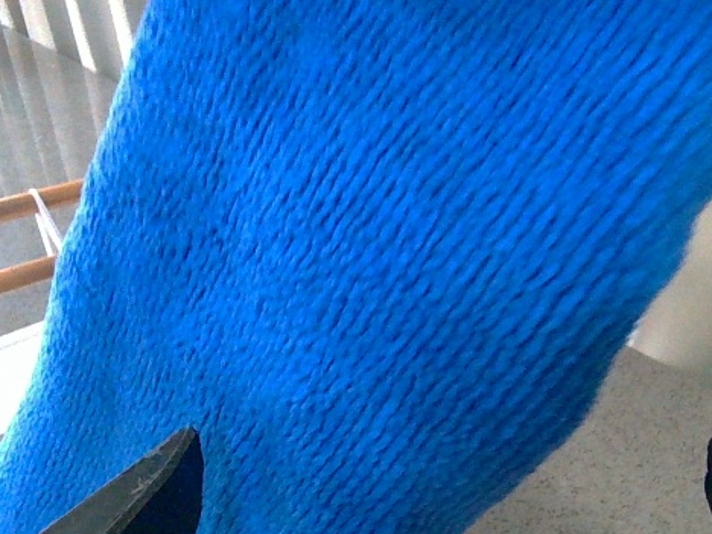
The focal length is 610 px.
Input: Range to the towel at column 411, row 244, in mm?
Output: 85 millimeters
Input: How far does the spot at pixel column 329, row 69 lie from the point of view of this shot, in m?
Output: 0.092 meters
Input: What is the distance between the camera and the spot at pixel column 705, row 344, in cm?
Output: 51.2 centimeters
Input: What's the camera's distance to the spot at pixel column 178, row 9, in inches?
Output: 4.1 inches
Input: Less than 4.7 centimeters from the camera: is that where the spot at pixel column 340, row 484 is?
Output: no
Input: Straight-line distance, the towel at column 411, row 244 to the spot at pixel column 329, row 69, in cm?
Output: 2.9 centimeters
